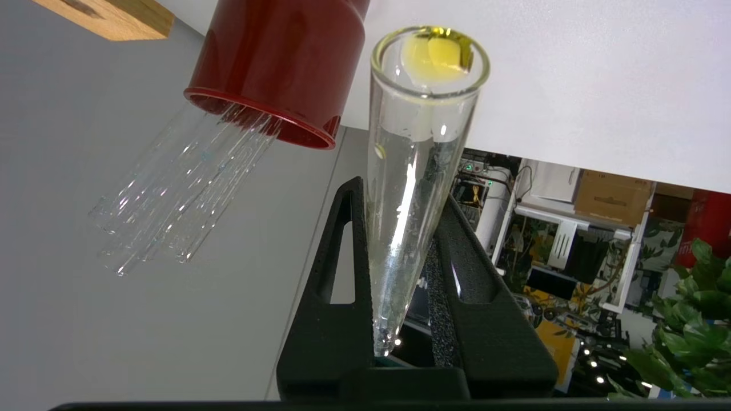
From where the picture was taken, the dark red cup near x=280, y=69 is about 0.165 metres away.
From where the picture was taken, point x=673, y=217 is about 2.613 metres away.
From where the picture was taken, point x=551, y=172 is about 2.308 metres away.
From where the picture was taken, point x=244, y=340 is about 0.517 metres away.
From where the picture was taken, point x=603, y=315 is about 2.804 metres away.
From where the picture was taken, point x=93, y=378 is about 0.361 metres away.
